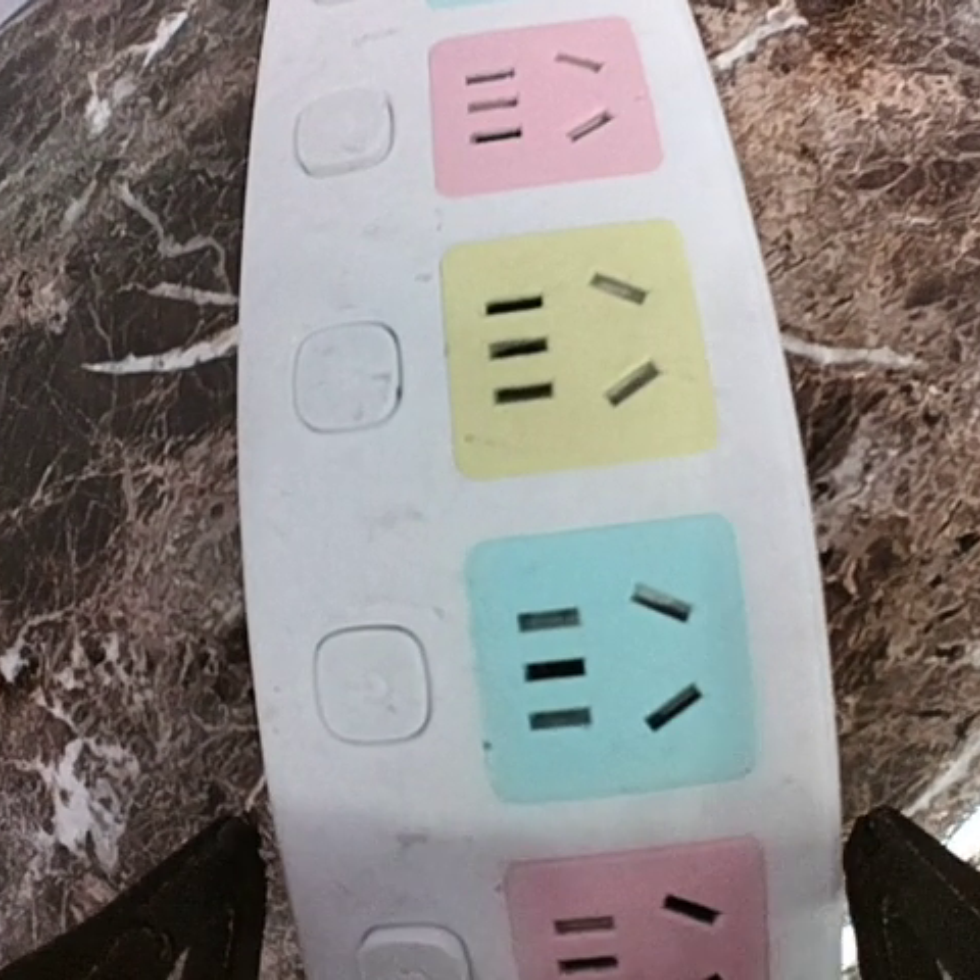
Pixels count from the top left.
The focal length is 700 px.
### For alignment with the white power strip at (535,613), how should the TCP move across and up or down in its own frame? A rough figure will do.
0.00m to the left, 0.04m up

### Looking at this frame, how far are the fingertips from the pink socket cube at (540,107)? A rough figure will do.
0.11m

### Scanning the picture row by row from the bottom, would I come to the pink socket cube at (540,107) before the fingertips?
no

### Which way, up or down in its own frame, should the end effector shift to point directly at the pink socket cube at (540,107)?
up

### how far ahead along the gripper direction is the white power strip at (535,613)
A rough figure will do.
0.01m

